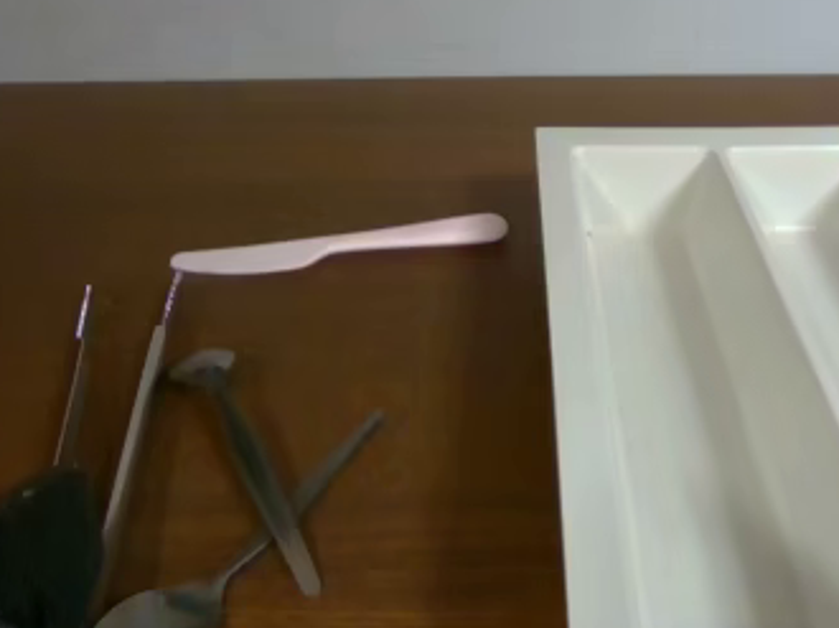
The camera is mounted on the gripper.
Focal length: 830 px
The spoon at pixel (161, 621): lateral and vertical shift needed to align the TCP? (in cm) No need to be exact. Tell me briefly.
You'd go 11 cm to the left and 16 cm down.

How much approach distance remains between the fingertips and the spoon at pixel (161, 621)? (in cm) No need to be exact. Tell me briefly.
About 11 cm along the axis.

